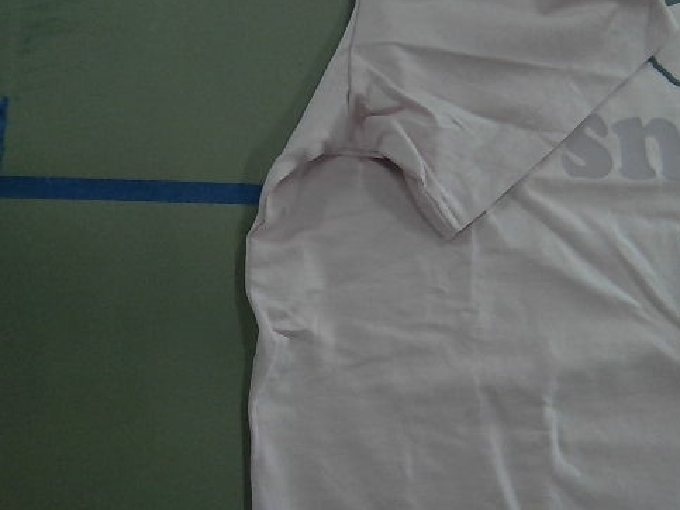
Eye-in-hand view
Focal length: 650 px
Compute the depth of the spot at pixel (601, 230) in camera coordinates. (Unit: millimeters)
306
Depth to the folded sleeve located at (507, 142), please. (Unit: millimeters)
310
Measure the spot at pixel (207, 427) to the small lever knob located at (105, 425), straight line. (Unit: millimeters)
no small lever knob in this image
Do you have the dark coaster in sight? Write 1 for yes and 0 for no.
0
